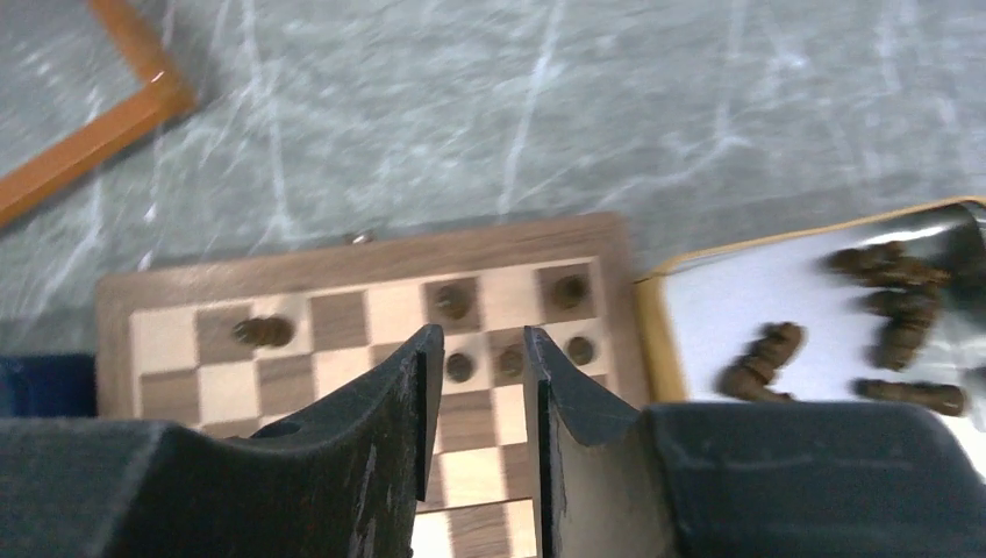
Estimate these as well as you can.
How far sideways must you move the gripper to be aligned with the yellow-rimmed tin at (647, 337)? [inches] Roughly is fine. Right: 3 in
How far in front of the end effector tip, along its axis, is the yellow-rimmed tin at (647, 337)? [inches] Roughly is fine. 3 in
